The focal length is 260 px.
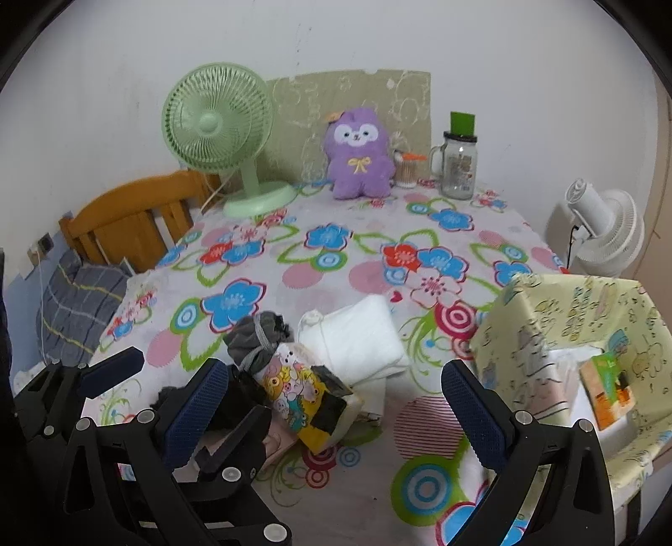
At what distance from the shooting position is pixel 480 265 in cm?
30.8

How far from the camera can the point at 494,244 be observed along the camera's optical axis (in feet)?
1.131

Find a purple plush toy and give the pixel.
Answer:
[361, 155]

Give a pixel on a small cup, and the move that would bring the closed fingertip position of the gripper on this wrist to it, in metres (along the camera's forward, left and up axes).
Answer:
(406, 169), offset (0.379, -0.157, 0.294)

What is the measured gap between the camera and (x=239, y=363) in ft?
0.690

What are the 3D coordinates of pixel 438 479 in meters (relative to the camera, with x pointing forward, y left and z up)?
(0.136, -0.075, -0.137)

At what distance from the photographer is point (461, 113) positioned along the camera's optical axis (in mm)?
367

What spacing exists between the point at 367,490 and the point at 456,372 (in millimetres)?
117

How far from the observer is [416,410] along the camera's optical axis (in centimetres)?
18.3

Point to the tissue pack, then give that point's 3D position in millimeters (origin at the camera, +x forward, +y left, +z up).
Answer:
[307, 394], at (166, 18, -73)

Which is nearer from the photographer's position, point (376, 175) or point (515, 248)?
point (515, 248)

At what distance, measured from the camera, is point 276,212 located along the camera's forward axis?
1.623ft

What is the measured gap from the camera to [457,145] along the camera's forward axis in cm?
40.7

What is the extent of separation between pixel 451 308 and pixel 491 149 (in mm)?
532

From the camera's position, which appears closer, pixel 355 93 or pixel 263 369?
pixel 263 369

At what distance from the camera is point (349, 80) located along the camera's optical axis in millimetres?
447

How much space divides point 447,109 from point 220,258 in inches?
23.29

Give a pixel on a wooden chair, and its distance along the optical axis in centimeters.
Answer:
[134,223], 67.6 centimeters

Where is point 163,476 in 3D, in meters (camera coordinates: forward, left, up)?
(0.041, 0.043, -0.048)

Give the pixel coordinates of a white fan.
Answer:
(605, 227)

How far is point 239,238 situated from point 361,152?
0.938 feet

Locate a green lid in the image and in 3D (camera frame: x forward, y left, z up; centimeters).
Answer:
[463,124], at (37.9, -24.8, 31.4)

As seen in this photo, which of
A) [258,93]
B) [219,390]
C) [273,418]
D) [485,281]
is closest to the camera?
[219,390]
